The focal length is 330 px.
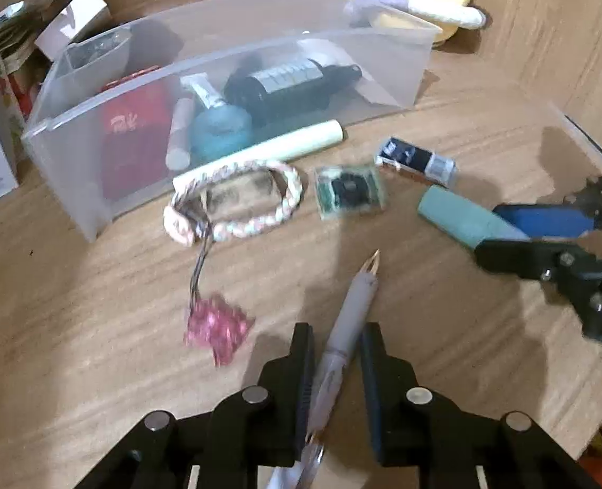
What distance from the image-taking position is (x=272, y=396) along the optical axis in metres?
0.076

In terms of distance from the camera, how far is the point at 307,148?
0.191 meters

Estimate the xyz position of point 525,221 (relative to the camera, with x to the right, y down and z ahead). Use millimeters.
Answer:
(119, -13, 144)

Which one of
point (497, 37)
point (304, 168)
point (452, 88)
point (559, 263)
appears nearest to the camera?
point (559, 263)

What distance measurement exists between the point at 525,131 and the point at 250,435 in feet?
1.027

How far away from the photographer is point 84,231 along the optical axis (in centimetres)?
15.6

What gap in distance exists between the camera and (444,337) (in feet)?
0.425

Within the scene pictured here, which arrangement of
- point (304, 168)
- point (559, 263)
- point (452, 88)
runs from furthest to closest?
point (452, 88) > point (304, 168) > point (559, 263)

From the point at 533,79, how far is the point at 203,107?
1.259 feet

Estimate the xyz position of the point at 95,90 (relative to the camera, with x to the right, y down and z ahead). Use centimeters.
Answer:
(-18.9, -13.7, 22.5)

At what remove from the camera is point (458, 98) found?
0.257 metres

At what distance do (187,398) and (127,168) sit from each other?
0.379 ft

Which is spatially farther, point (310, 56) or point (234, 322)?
point (310, 56)

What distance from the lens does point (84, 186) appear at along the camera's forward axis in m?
0.139

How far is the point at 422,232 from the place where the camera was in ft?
0.537

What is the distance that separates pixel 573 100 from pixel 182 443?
1.449 feet

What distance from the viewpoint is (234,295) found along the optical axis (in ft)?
0.472

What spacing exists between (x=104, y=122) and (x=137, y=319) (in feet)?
0.301

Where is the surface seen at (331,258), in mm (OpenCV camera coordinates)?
(15, 7, 155)

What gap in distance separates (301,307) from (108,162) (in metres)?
0.119

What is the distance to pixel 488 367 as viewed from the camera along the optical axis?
0.119 metres

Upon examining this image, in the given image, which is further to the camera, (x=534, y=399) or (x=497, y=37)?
(x=497, y=37)

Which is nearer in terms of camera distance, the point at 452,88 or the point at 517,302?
the point at 517,302
